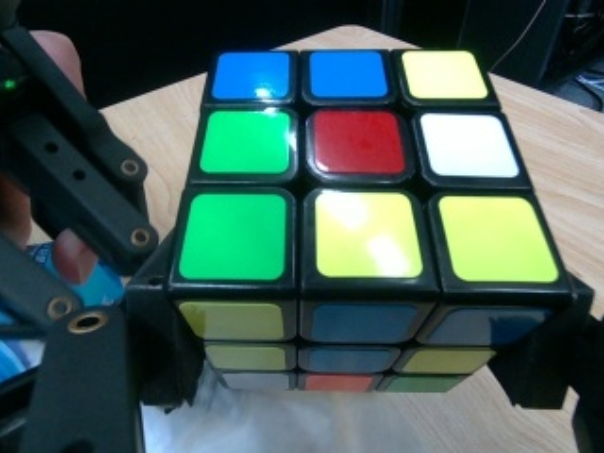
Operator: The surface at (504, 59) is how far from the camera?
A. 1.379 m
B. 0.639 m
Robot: A
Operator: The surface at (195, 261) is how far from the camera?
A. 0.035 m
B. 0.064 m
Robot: B
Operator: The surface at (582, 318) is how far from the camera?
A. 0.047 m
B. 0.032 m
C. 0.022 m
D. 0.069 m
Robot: D
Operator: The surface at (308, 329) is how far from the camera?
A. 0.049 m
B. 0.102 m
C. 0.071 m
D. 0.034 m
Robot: C
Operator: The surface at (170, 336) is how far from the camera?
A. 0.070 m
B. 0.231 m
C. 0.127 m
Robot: A
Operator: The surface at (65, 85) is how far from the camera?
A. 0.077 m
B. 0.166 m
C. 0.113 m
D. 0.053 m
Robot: C
